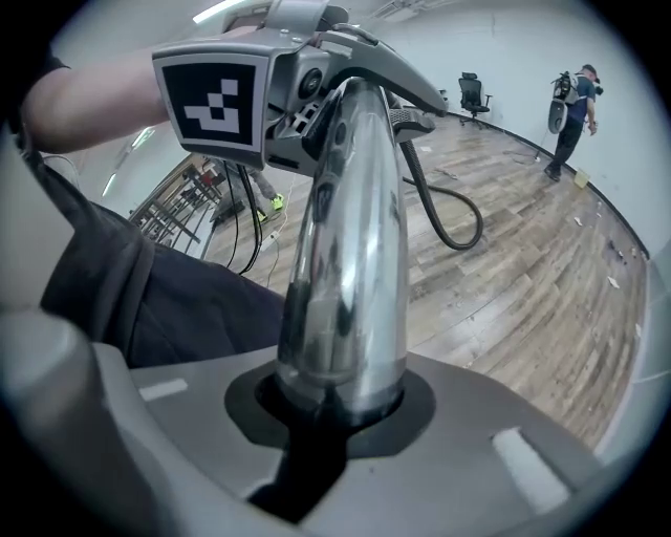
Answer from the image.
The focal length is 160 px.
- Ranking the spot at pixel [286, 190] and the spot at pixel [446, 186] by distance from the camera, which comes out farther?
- It's the spot at pixel [286, 190].
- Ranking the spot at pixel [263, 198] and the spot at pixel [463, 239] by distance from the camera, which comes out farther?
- It's the spot at pixel [263, 198].
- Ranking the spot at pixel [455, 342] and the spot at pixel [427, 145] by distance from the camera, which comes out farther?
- It's the spot at pixel [427, 145].
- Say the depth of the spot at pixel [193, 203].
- Roughly 2.48 m.
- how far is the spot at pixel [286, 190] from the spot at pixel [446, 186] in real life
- I get 1.83 m.
